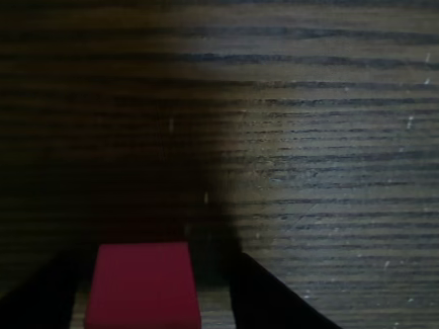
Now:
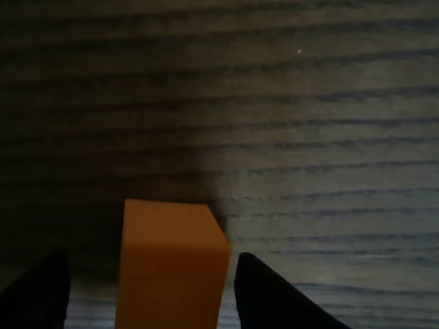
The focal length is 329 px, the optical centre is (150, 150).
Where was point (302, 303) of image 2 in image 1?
on the gripper
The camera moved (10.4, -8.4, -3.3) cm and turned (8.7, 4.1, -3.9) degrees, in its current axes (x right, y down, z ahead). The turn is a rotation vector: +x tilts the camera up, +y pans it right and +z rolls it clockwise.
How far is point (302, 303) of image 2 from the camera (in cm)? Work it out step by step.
Match in image 1: it moves with the camera, so can't triangulate
Estimated depth: about 6.9 cm
